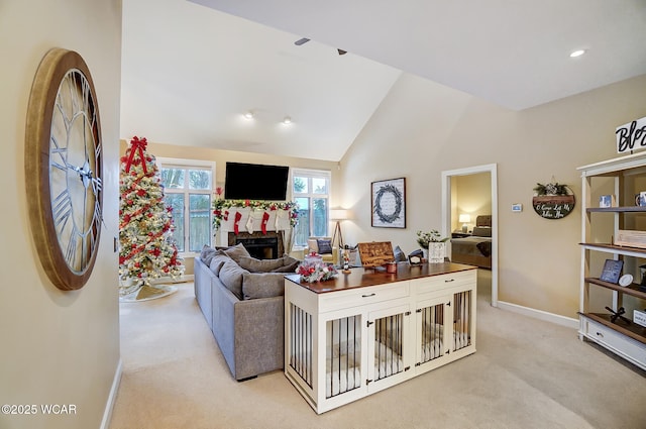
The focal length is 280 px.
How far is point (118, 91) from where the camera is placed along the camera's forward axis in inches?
94.0

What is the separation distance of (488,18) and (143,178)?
503cm

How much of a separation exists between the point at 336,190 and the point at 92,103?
265 inches

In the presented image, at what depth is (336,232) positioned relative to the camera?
7891mm

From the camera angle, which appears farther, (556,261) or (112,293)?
(556,261)

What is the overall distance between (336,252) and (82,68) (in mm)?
6588

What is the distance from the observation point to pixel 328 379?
7.02 ft

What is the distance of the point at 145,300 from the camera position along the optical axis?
15.0 ft

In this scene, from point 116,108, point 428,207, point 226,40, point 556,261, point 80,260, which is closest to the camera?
point 80,260

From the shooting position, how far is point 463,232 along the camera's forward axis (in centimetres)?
856

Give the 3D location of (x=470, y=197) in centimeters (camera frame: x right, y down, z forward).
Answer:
(455, -53, 874)

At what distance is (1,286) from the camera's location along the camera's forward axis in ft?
2.33

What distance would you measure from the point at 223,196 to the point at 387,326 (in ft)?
16.3

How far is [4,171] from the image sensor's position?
73 cm

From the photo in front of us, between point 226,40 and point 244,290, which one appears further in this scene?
point 226,40

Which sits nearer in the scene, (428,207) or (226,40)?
(226,40)

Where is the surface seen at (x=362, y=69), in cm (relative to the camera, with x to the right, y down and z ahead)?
(79, -289, 565)

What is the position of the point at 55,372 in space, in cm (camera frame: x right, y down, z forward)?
(-98, 58, 104)

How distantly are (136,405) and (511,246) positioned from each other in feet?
15.6

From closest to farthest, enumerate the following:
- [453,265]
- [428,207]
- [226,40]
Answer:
[453,265]
[226,40]
[428,207]

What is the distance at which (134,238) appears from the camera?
4.61m

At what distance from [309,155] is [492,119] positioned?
4.20 metres

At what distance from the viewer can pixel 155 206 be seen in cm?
481
